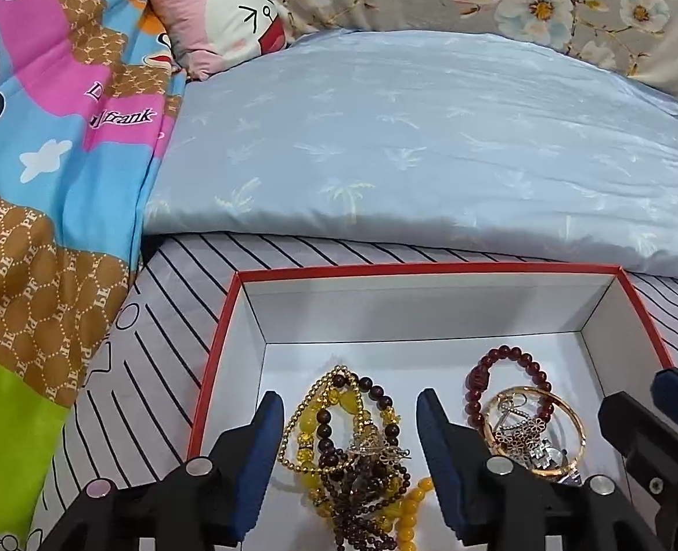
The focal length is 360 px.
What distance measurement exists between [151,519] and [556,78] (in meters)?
0.904

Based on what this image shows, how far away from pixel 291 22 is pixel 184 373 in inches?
37.65

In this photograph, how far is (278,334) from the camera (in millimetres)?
217

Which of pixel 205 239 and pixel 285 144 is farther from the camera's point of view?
pixel 285 144

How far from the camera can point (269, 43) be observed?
713 millimetres

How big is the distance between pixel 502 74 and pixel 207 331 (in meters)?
0.681

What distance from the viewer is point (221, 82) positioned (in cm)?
56.0

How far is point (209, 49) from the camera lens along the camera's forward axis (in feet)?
1.925

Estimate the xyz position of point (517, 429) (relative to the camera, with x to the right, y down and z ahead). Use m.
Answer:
(0.098, 0.083, 0.165)

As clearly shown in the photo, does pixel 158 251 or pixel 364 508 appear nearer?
pixel 364 508

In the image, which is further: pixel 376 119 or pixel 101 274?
pixel 376 119

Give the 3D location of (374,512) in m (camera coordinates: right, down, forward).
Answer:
(0.016, 0.110, 0.139)

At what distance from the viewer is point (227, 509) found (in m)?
0.063

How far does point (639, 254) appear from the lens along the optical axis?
0.744 feet

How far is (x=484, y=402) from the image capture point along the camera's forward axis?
7.26 inches

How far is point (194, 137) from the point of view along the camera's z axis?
1.250ft

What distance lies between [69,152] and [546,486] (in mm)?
433

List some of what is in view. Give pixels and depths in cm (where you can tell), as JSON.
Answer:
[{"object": "red-rimmed box", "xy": [223, 357], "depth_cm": 15.6}, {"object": "loose yellow bead bracelet", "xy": [420, 537]}, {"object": "pale blue pillow", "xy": [440, 142], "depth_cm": 33.5}]
